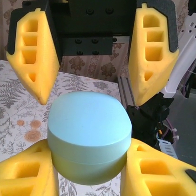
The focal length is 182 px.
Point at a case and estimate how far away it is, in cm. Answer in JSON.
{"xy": [90, 133], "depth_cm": 7.2}
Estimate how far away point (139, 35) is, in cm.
11.6
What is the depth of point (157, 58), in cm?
11.8
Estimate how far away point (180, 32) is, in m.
0.410
